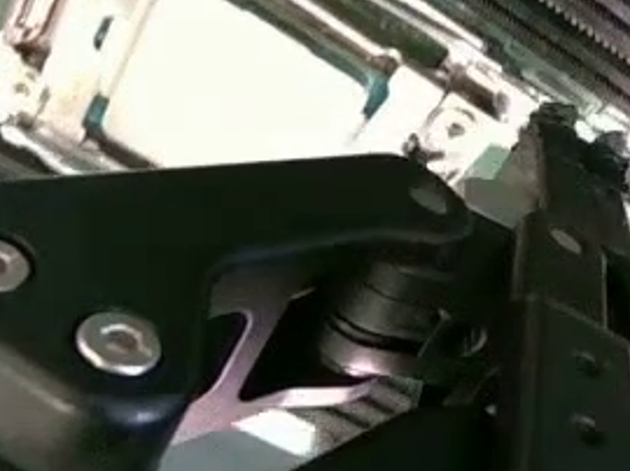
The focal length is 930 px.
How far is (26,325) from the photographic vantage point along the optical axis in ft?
0.249

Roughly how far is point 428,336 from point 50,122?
10.6 cm

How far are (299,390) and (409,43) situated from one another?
7.3cm

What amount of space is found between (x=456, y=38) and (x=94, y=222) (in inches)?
3.37

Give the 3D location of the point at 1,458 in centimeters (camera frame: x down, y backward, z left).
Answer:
(1.7, -7.6, 2.4)

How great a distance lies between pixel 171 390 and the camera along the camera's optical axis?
0.249 feet

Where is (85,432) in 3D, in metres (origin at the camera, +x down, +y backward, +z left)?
(0.015, -0.072, 0.017)

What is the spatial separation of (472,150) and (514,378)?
0.087m

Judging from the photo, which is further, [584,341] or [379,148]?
[379,148]

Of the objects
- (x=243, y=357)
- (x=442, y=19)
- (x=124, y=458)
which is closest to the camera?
(x=124, y=458)

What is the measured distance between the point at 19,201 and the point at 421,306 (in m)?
0.046

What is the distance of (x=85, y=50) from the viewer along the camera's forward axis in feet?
0.569

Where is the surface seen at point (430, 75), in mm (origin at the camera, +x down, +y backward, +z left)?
(-28, -159, -20)

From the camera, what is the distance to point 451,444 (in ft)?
0.268

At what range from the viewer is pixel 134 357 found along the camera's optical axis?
0.252 ft

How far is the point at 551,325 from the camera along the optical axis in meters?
0.091

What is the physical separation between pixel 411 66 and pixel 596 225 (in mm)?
49

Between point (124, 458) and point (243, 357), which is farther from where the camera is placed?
point (243, 357)

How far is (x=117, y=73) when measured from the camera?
0.569 ft

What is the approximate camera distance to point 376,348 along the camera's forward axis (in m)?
0.112

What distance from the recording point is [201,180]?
0.328 ft

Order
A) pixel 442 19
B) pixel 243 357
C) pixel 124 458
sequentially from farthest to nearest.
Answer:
1. pixel 442 19
2. pixel 243 357
3. pixel 124 458
